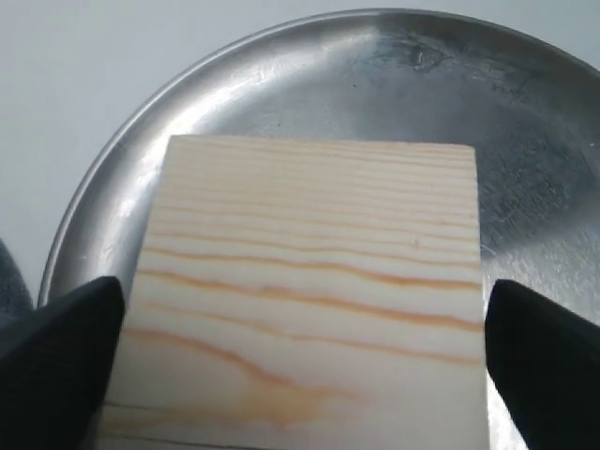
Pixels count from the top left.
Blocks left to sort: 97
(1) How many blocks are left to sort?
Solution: There are 97 blocks left to sort.
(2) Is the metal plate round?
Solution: Yes, it's round.
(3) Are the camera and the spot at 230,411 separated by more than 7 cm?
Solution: Yes.
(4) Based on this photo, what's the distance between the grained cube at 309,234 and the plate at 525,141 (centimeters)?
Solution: 14.6 cm.
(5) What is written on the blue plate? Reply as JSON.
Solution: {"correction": "The plate is silver-grey, not blue, and no writing is visible on it."}
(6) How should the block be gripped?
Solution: Close the jaws evenly on its two opposite sides and lift it straight up.
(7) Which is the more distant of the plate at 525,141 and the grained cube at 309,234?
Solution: The plate.
